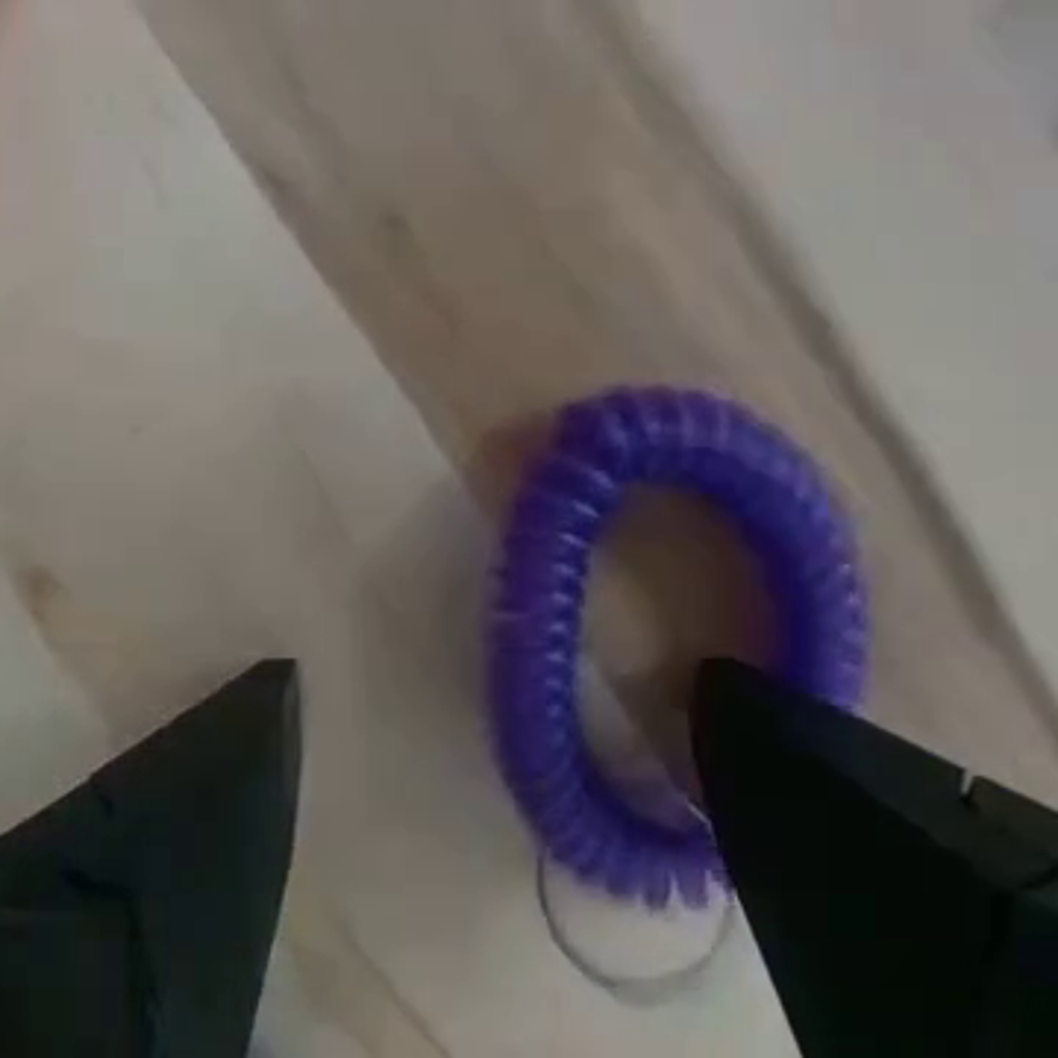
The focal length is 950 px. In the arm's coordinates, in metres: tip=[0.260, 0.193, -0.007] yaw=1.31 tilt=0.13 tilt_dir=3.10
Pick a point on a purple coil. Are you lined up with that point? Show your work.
Purple coil: pixel (677, 439)
Going straight down, the gripper lands at: (516, 688)
Error right in the picture ≈ 0.017 m
Error up in the picture ≈ 0.029 m
Picture right, in the arm's axes = (cos(yaw), sin(yaw)) = (cos(1.31), sin(1.31)) = (0.258, 0.966)
Picture up, in the arm's axes = (-sin(yaw), cos(yaw)) = (-0.966, 0.258)
Move = error right · picture right + error up · picture up = 0.017 · (0.258, 0.966) + 0.029 · (-0.966, 0.258) = (-0.024, 0.024) m
Target = tip + move = (0.260, 0.193) + (-0.024, 0.024) = (0.236, 0.217) m
Length of the move = √((-0.024)² + 0.024²) = 0.034 m
Lined up (within 0.02 m)? 0.034 ≥ 0.02, so no
